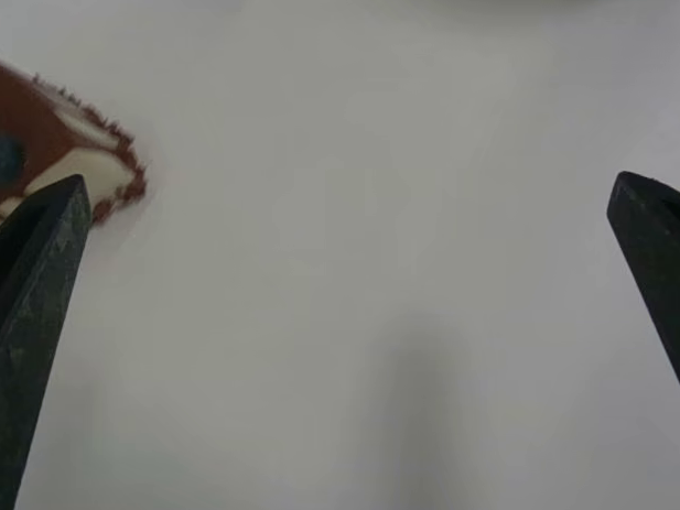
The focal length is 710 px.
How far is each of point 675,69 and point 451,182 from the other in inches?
2.89

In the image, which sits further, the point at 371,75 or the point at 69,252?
the point at 371,75

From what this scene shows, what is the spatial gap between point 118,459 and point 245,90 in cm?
12.8

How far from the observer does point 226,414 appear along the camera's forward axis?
220mm

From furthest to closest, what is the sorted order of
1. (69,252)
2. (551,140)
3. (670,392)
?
(551,140)
(670,392)
(69,252)

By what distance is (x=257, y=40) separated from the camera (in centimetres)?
24.5

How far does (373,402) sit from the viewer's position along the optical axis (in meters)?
0.213

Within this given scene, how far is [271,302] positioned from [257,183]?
0.132ft

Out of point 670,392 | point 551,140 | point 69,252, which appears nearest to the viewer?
point 69,252

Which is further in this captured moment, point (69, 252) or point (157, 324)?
point (157, 324)

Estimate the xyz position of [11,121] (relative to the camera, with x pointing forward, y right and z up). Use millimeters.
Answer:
(205, -99, 40)

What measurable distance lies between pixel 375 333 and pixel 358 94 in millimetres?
79

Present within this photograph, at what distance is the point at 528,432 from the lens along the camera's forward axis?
203mm

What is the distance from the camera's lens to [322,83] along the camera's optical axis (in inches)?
9.33

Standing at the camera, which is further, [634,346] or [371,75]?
[371,75]

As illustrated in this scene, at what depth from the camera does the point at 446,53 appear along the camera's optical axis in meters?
0.230

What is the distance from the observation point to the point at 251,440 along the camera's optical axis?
0.217 m

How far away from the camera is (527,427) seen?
0.203 metres

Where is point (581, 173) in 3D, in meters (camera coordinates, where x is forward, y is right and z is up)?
(0.214, 0.071, 0.024)

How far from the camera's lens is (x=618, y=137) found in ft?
0.702

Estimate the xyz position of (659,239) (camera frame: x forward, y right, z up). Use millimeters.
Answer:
(112, 49, 3)

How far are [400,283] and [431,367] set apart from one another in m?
0.026
